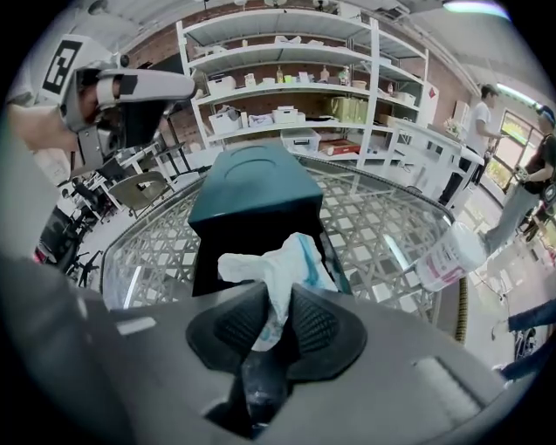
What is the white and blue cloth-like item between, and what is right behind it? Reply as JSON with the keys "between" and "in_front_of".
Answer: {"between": "the gripper's fingers", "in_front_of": "the dark teal box"}
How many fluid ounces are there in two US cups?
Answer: Two US cups hold 16 US fluid ounces.
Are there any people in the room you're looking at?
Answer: Yes, on the right.
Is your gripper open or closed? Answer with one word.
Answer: Closed
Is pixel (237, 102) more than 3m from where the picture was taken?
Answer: No.
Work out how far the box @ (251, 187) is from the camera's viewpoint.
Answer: About 0.16m.
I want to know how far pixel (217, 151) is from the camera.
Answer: About 1.84m.
